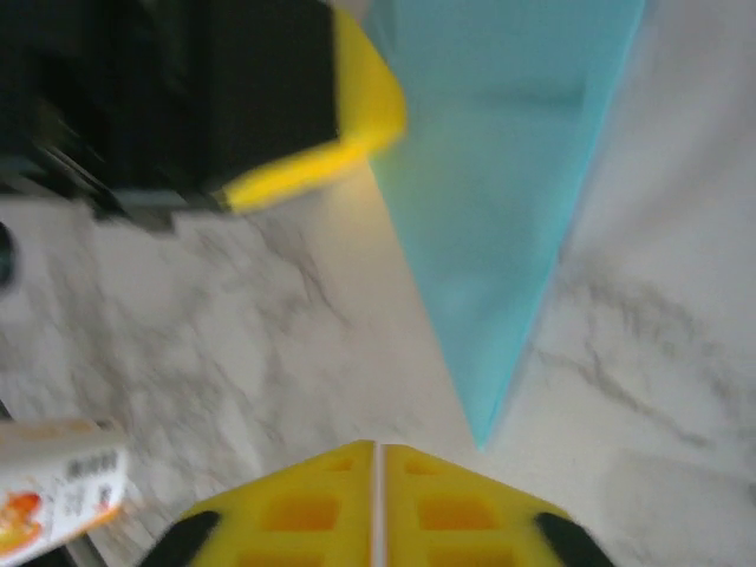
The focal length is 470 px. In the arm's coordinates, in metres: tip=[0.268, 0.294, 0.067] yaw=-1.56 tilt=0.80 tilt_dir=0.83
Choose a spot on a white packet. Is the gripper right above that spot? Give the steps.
White packet: at (53, 490)
Spot straight below the gripper: (495, 421)
Error right in the image ~ -0.216 m
Error up in the image ~ -0.056 m
Image right, in the arm's axes = (cos(yaw), sin(yaw)) = (cos(-1.56), sin(-1.56)) = (0.011, -1.000)
Image up, in the arm's axes = (-sin(yaw), cos(yaw)) = (1.000, 0.011)
Move = error right * image right + error up * image up = -0.216 * (0.011, -1.000) + (-0.056) * (1.000, 0.011) = (-0.058, 0.215) m
New position = tip + move = (0.268, 0.294) + (-0.058, 0.215) = (0.210, 0.509) m
Distance to move = sqrt((-0.058)**2 + 0.215**2) = 0.223 m
Lined up (within 0.02 m)? 0.223 >= 0.02, so no
